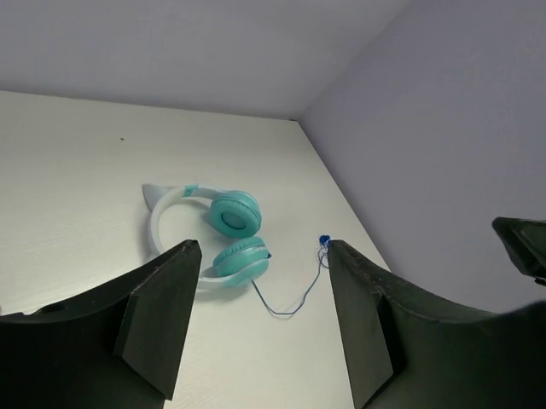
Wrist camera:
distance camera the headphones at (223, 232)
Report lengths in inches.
22.4 in
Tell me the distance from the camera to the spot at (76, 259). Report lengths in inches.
15.9 in
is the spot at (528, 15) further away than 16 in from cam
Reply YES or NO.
YES
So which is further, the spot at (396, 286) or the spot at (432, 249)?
the spot at (432, 249)
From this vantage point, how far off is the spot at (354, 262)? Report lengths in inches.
4.4 in
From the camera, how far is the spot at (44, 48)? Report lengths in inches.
17.7 in
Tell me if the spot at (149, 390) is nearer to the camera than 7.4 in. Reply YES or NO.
YES
